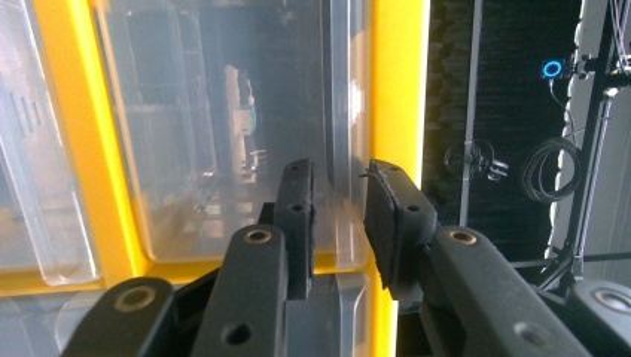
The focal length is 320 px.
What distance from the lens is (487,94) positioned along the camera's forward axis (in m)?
2.054

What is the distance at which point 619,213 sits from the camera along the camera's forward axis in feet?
8.366

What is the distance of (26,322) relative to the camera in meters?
0.107

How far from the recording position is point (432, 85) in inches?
80.12

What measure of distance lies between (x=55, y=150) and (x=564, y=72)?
5.441ft

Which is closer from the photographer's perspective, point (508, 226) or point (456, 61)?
point (456, 61)

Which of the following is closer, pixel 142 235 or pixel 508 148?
pixel 142 235

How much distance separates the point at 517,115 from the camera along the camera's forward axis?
82.00 inches

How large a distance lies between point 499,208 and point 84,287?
8.162ft

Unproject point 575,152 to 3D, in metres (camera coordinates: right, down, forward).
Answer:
(1.015, -0.100, 1.252)

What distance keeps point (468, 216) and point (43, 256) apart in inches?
93.91

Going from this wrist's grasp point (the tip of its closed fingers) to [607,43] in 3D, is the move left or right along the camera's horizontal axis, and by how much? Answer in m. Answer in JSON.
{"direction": "right", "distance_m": 0.991}

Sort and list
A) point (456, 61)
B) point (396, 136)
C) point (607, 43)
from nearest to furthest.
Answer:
point (396, 136) → point (607, 43) → point (456, 61)

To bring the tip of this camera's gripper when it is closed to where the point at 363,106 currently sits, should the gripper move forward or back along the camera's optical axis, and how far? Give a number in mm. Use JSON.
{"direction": "back", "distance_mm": 20}

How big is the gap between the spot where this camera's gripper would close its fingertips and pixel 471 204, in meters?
2.324

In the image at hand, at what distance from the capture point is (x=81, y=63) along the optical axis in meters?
0.099

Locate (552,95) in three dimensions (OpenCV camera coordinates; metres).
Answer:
(1.512, -0.523, 2.039)

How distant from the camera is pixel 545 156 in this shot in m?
1.235

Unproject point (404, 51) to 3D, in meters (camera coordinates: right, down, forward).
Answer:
(0.028, -0.039, 0.100)

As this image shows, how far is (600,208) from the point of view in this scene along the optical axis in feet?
8.274

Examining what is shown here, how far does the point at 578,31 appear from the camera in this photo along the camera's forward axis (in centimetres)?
203.6

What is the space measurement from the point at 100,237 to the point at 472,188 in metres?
2.336

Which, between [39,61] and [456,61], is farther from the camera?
[456,61]

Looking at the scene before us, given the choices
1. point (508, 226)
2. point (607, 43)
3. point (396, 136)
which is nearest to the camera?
point (396, 136)

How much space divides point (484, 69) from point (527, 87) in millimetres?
315

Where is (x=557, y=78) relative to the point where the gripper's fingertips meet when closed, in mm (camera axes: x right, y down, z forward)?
(988, -418, 1207)

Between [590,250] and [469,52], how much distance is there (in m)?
1.948
